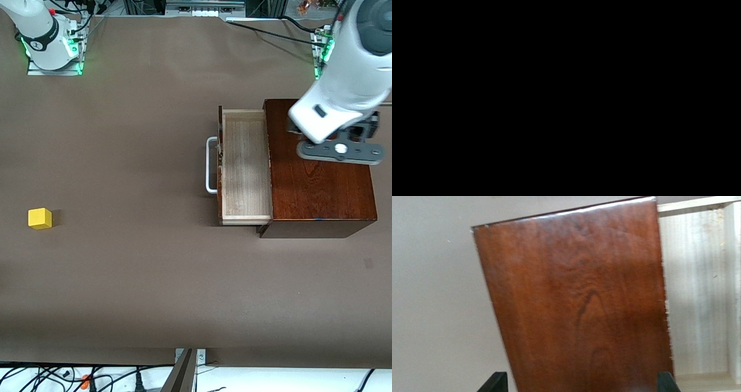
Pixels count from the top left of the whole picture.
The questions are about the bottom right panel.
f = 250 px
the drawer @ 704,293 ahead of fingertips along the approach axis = 266 mm
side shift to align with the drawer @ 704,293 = right by 188 mm
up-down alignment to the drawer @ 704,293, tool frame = up by 21 mm
